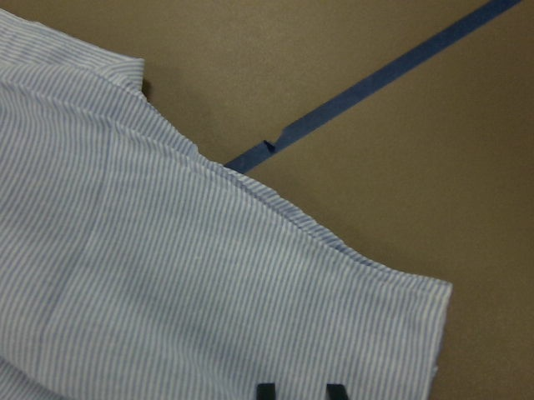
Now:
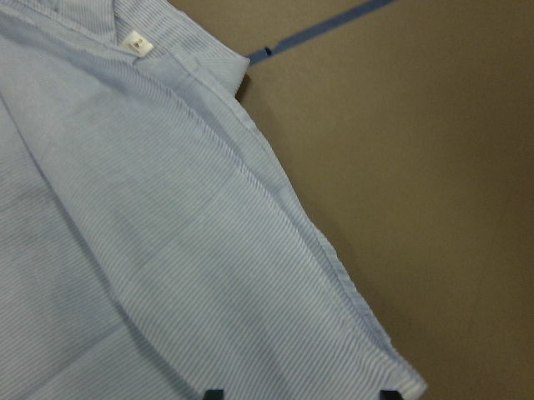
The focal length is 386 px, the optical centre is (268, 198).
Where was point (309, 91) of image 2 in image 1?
[337, 202]
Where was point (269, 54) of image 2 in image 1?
[270, 149]
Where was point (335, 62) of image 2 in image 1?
[368, 153]
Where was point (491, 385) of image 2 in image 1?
out of view
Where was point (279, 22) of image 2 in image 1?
[278, 98]
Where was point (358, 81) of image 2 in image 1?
[406, 179]
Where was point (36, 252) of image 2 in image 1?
out of view
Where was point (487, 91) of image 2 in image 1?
out of view
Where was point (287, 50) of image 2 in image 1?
[296, 140]
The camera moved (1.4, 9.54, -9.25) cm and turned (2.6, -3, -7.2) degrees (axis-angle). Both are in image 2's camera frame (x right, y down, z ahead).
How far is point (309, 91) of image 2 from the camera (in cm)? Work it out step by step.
Same point in image 1: (337, 202)
Lens distortion: small
With the camera's turn undone = (337, 202) rotated by (-2.6, 3, 7.2) degrees = (356, 230)
Disparity in y = 230 − 91 = 139 px
Pixels from centre = 230 − 198 = 32 px
Depth = (focal length × move down − pixels from centre × move ahead) ÷ disparity = (386 × 9.54 − 32 × (-9.25)) ÷ 139 = (3682.44 − (-296)) ÷ 139 = 3978.44 ÷ 139 = 28.6 cm
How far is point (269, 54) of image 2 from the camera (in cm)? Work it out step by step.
Same point in image 1: (270, 149)
Lens distortion: small
With the camera's turn undone = (270, 149) rotated by (-2.6, 3, 7.2) degrees = (295, 168)
Disparity in y = 168 − 54 = 114 px
Pixels from centre = 168 − 198 = -30 px
Depth = (focal length × move down − pixels from centre × move ahead) ÷ disparity = (386 × 9.54 − (-30) × (-9.25)) ÷ 114 = (3682.44 − 277.5) ÷ 114 = 3404.94 ÷ 114 = 29.9 cm
